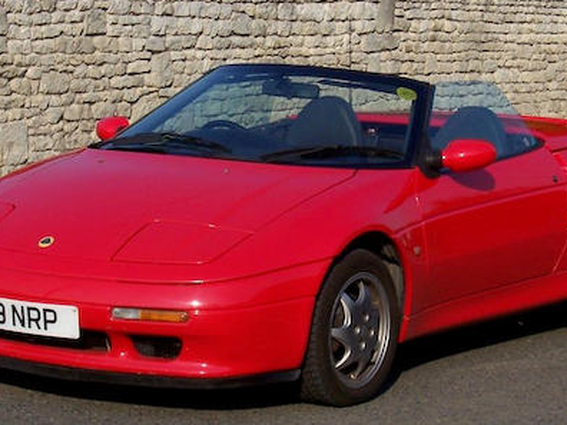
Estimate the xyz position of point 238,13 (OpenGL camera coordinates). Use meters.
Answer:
(-0.47, 2.06, -16.67)

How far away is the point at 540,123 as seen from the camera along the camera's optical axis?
347 inches

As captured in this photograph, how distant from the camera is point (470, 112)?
25.8 ft

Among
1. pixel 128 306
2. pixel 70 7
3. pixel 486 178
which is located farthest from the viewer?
pixel 70 7

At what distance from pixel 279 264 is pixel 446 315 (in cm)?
138

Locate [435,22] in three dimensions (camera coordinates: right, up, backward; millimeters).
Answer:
(1863, 2326, -19707)

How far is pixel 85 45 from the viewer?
1501cm

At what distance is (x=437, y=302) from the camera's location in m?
7.18

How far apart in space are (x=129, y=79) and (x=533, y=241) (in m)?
8.36

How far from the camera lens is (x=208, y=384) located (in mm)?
6078

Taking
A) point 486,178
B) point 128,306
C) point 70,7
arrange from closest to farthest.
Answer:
1. point 128,306
2. point 486,178
3. point 70,7

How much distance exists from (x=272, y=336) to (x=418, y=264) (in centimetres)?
105

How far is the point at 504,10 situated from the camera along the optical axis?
20982mm

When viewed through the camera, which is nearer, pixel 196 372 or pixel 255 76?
pixel 196 372

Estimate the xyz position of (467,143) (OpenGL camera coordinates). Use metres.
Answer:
(0.82, 0.31, -7.19)

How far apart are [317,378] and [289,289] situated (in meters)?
0.44

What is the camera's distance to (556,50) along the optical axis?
2197 cm

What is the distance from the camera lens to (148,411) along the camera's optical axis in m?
6.41

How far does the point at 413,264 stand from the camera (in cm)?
690

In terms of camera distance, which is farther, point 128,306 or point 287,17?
point 287,17

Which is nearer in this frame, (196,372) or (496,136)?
(196,372)

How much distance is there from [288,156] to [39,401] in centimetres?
153

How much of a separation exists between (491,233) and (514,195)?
0.31 m
